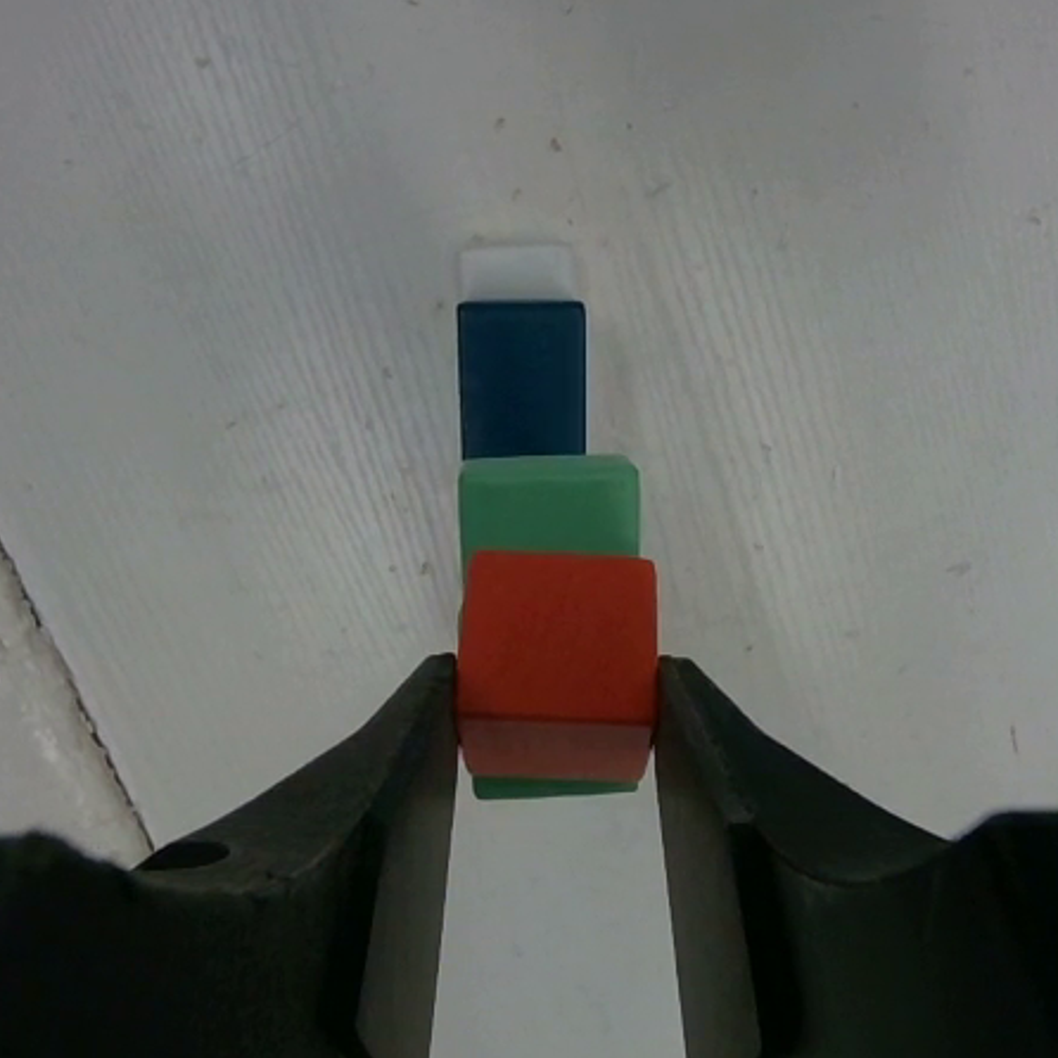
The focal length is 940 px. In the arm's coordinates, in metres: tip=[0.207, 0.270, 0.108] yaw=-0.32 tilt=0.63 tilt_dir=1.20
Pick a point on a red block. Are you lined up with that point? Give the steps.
Red block: pixel (561, 627)
Where the gripper would land if it went straight down: (563, 653)
Gap right in the picture ≈ -0.001 m
Gap up in the picture ≈ 0.006 m
Picture right, in the arm's axes = (cos(yaw), sin(yaw)) = (cos(-0.32), sin(-0.32)) = (0.949, -0.315)
Picture up, in the arm's axes = (-sin(yaw), cos(yaw)) = (0.315, 0.949)
Move = gap right * picture right + gap up * picture up = -0.001 * (0.949, -0.315) + 0.006 * (0.315, 0.949) = (0.001, 0.006) m
Goal = tip + move = (0.207, 0.270) + (0.001, 0.006) = (0.208, 0.276) m
Distance to move = sqrt(0.001^2 + 0.006^2) = 0.006 m
Lined up (within 0.02 m)? 0.006 < 0.02, so yes
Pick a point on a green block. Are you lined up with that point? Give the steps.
Green block: pixel (544, 504)
Where the gripper would land if it went straight down: (563, 653)
Gap right in the picture ≈ -0.003 m
Gap up in the picture ≈ 0.022 m
Picture right, in the arm's axes = (cos(yaw), sin(yaw)) = (cos(-0.32), sin(-0.32)) = (0.949, -0.315)
Picture up, in the arm's axes = (-sin(yaw), cos(yaw)) = (0.315, 0.949)
Move = gap right * picture right + gap up * picture up = -0.003 * (0.949, -0.315) + 0.022 * (0.315, 0.949) = (0.004, 0.022) m
Goal = tip + move = (0.207, 0.270) + (0.004, 0.022) = (0.211, 0.292) m
Distance to move = sqrt(0.004^2 + 0.022^2) = 0.022 m
Lined up (within 0.02 m)? 0.022 >= 0.02, so no
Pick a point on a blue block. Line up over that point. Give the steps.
Blue block: pixel (518, 347)
Where the gripper would land if it went straight down: (563, 653)
Gap right in the picture ≈ -0.008 m
Gap up in the picture ≈ 0.045 m
Picture right, in the arm's axes = (cos(yaw), sin(yaw)) = (cos(-0.32), sin(-0.32)) = (0.949, -0.315)
Picture up, in the arm's axes = (-sin(yaw), cos(yaw)) = (0.315, 0.949)
Move = gap right * picture right + gap up * picture up = -0.008 * (0.949, -0.315) + 0.045 * (0.315, 0.949) = (0.007, 0.045) m
Goal = tip + move = (0.207, 0.270) + (0.007, 0.045) = (0.214, 0.315) m
Distance to move = sqrt(0.007^2 + 0.045^2) = 0.046 m
Lined up to begin with (within 0.02 m)? 0.046 >= 0.02, so no
